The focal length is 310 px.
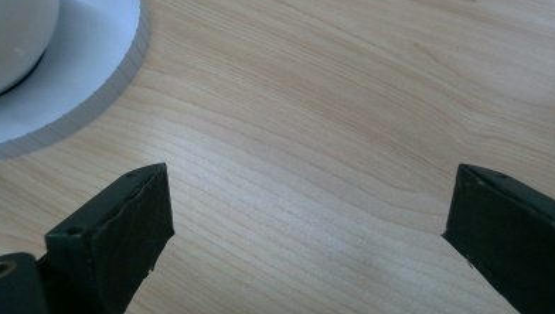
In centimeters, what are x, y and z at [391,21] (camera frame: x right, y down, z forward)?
(7.7, -9.2, 20.6)

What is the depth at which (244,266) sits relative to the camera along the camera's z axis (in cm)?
14.9

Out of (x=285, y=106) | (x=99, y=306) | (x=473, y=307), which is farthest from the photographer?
(x=285, y=106)

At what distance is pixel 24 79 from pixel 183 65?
0.090 metres

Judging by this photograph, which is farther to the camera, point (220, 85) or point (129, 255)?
point (220, 85)

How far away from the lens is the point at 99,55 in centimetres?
18.5

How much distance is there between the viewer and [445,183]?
0.531ft

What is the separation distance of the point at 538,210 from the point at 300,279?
104 mm

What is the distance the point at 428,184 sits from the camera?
0.531 ft

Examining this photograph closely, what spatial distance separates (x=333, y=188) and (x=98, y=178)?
0.419 feet

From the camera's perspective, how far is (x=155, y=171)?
84mm

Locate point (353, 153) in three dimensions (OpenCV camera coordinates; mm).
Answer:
(42, -2, 170)

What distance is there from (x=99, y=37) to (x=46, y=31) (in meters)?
0.033

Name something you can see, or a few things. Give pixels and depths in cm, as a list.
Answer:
- bowl [12, 34]: 14.2 cm

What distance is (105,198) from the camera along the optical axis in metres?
0.071

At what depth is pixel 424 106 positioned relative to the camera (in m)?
0.180

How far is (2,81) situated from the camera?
153 mm

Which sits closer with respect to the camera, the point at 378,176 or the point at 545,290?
the point at 545,290
